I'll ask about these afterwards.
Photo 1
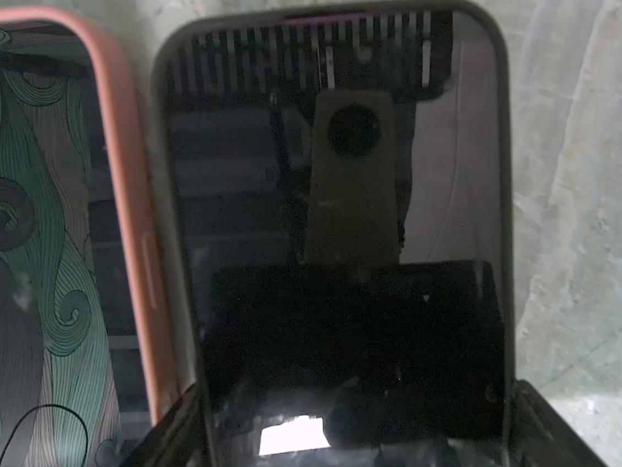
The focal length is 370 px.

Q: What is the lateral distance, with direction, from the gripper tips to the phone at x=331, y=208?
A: 0.5 centimeters left.
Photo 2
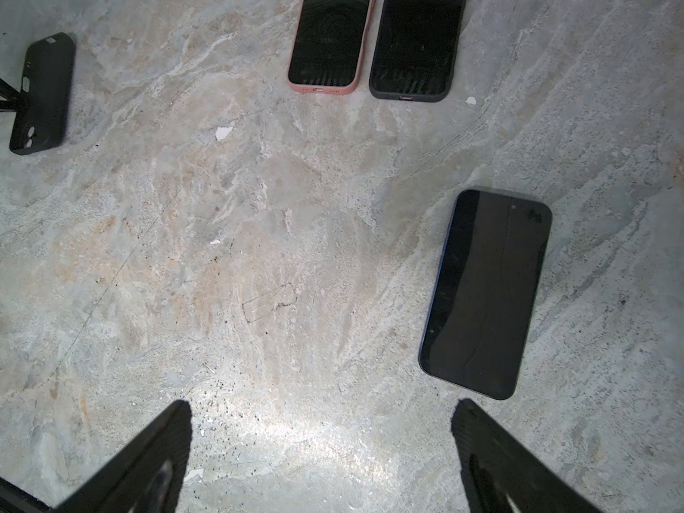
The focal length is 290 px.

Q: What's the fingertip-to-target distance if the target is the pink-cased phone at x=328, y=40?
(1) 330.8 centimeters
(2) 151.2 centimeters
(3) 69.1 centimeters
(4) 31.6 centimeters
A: (4) 31.6 centimeters
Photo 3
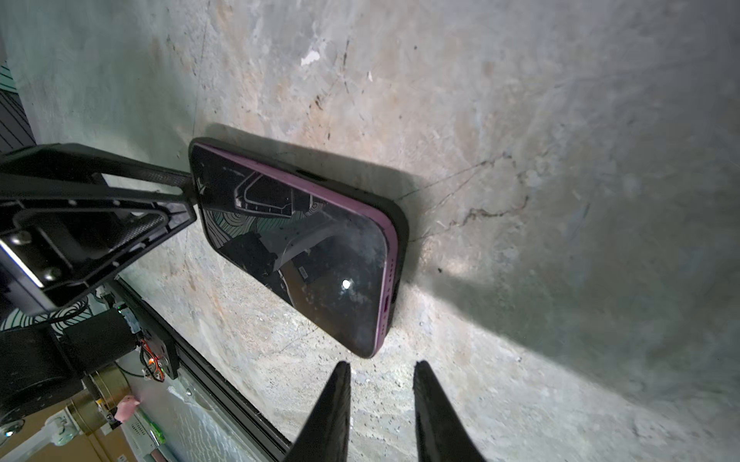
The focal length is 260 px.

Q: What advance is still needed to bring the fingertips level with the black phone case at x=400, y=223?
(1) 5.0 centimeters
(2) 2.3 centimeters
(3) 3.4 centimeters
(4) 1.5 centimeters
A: (3) 3.4 centimeters
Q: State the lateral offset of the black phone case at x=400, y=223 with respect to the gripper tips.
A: 1.0 centimeters right.
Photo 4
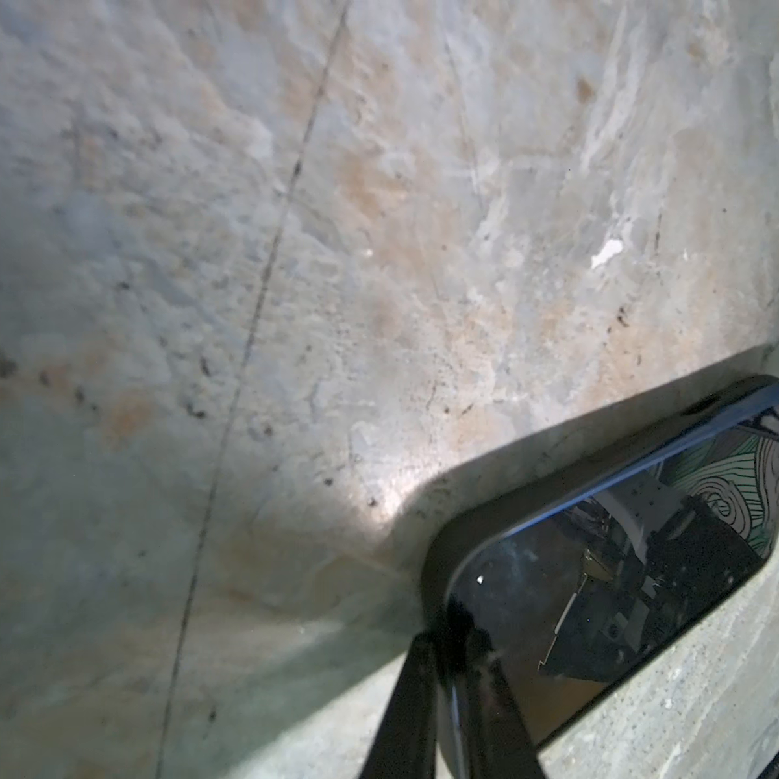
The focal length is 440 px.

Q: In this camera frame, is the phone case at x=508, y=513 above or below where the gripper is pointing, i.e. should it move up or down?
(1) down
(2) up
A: (2) up
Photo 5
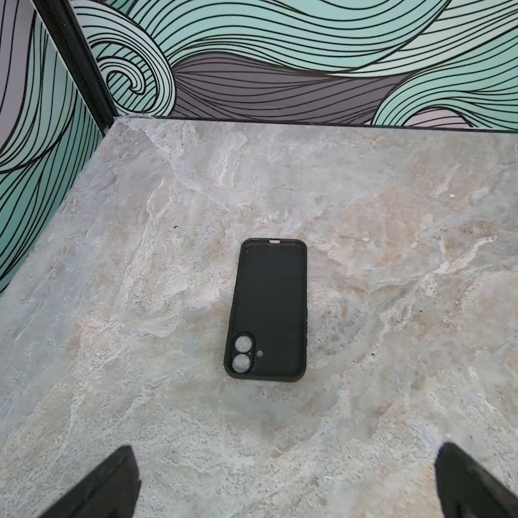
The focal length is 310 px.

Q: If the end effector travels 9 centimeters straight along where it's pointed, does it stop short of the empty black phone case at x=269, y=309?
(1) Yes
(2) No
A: (1) Yes
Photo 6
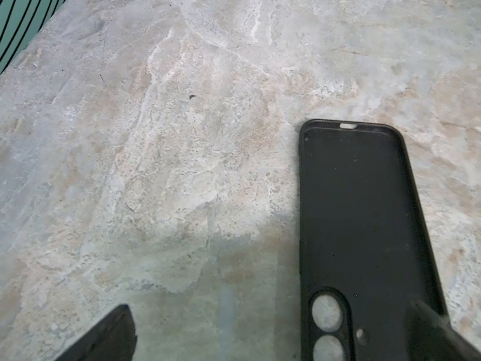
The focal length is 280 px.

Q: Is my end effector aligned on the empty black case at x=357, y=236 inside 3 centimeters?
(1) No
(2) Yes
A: (1) No
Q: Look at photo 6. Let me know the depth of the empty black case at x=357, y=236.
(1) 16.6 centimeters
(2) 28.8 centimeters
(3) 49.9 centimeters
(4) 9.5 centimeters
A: (1) 16.6 centimeters
